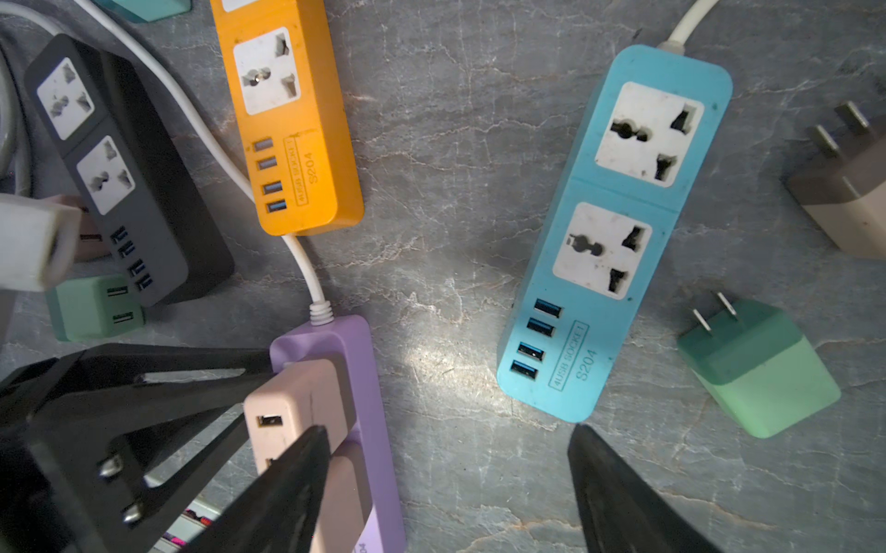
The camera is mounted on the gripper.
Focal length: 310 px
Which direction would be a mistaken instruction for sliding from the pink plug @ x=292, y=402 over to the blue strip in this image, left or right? Left
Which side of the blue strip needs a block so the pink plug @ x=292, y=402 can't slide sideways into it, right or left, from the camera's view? Left
